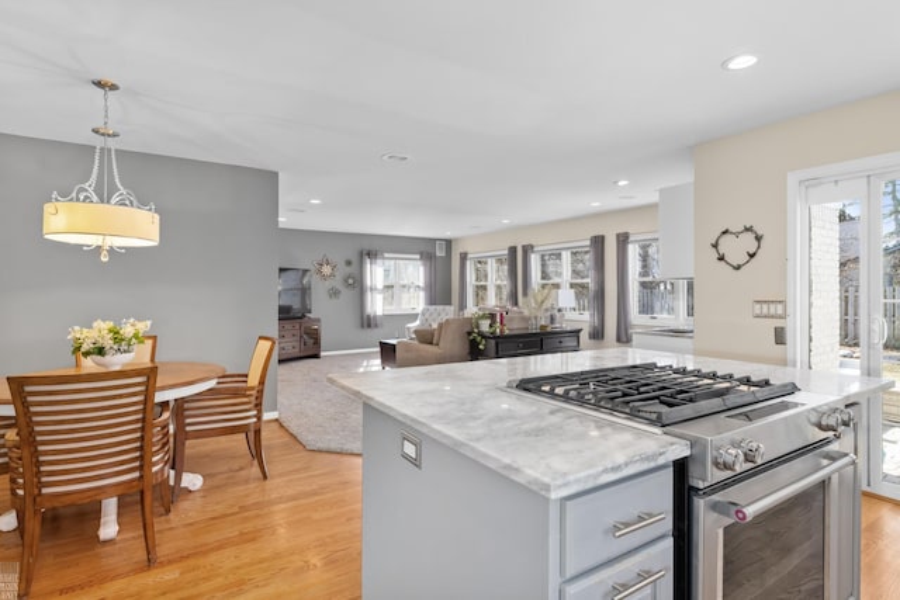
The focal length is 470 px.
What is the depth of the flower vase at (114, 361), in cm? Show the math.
Edge pixels: (87, 359), (135, 354)
True size ~ 27.7 cm
Size in pixels = sqrt((135 - 87)**2 + (359 - 354)**2) = 48 px
Depth = focal length * true size / size in pixels = 470 * 27.7 / 48 = 271.2 cm
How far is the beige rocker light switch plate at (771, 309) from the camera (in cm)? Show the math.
Edge pixels: (752, 308), (785, 309)
True size ~ 23.6 cm
Size in pixels = sqrt((785 - 752)**2 + (309 - 308)**2) = 33 px
Depth = focal length * true size / size in pixels = 470 * 23.6 / 33 = 336.1 cm
